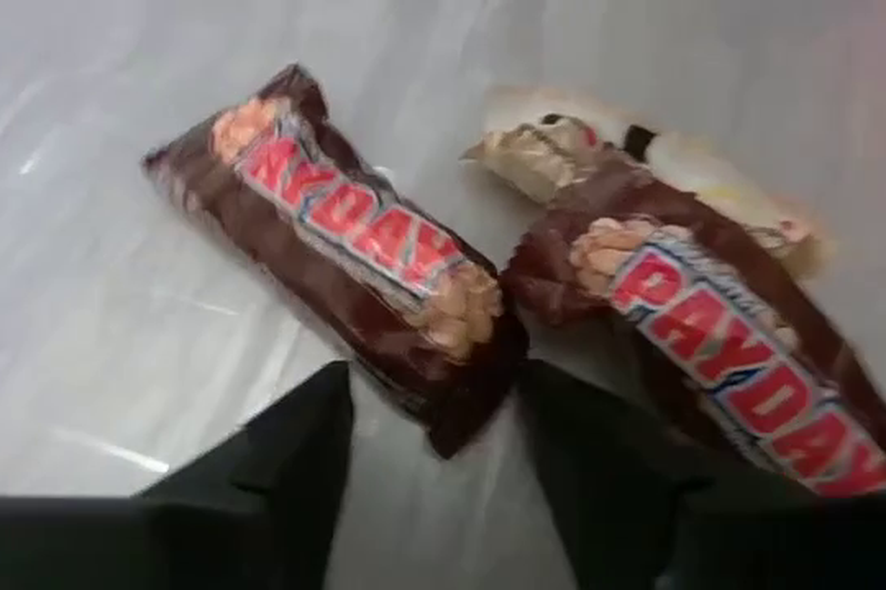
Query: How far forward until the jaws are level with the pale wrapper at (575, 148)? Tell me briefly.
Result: 1.8 cm from the fingertips.
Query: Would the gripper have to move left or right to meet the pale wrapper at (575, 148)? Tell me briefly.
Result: Going by the photo, right.
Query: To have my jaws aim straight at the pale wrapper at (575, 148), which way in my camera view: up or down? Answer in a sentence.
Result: The answer is up.
